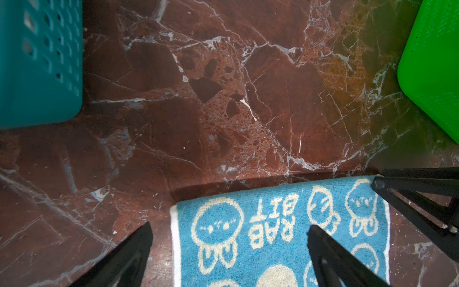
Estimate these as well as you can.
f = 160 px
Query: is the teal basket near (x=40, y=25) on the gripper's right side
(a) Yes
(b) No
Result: b
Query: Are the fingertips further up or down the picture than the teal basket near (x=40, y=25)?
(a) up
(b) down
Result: b
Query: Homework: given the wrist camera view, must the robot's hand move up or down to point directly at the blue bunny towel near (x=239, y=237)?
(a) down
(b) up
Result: a
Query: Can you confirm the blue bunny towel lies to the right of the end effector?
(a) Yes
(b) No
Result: a
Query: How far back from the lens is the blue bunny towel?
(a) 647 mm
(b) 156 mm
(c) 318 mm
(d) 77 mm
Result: b
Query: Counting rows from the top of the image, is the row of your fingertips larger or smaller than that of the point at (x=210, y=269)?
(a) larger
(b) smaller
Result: b
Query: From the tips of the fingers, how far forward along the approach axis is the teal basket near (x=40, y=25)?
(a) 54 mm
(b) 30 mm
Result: b
